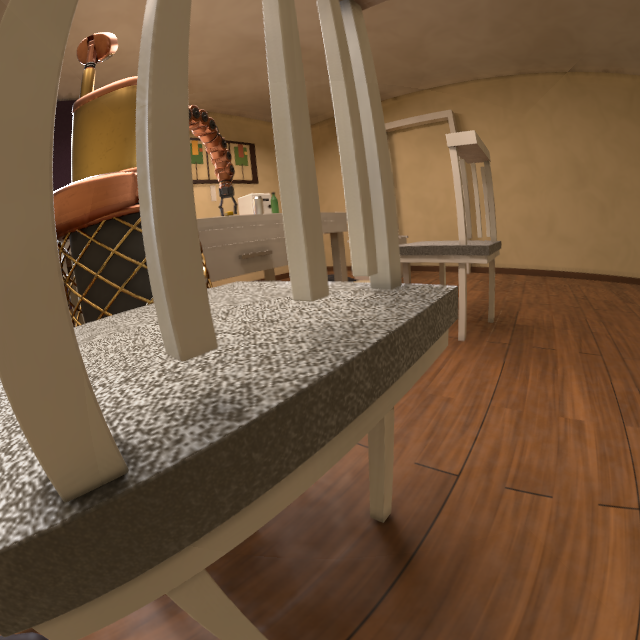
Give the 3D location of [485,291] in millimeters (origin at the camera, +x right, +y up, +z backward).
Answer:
(1558, 268, -2566)

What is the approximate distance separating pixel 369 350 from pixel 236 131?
15.535ft

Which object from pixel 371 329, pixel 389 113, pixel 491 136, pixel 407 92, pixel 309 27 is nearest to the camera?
pixel 371 329

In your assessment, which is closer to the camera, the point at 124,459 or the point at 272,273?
the point at 124,459

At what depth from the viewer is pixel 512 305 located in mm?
2029

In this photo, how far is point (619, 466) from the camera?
18.28 inches

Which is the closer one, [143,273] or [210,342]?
[210,342]

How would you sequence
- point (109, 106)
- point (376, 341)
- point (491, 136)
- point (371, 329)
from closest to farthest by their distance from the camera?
point (376, 341)
point (371, 329)
point (109, 106)
point (491, 136)

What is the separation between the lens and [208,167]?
3551 millimetres

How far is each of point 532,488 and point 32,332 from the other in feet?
2.863

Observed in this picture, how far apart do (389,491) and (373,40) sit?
3.571m

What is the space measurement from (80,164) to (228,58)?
282.5cm

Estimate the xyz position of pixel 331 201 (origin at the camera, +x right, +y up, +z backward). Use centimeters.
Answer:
(19.3, 198.8, -484.0)

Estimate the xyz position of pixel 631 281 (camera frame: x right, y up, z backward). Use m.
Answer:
(3.726, 0.461, -2.245)

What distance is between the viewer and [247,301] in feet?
1.498

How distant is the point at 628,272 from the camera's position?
2.273 m

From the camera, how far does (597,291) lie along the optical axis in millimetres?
2126

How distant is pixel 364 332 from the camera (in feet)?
0.836

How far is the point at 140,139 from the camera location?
12.0cm

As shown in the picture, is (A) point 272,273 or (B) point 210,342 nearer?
(B) point 210,342

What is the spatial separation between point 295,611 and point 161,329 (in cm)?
56.0

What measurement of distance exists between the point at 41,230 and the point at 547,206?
418.0cm

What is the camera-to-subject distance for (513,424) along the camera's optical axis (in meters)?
0.788
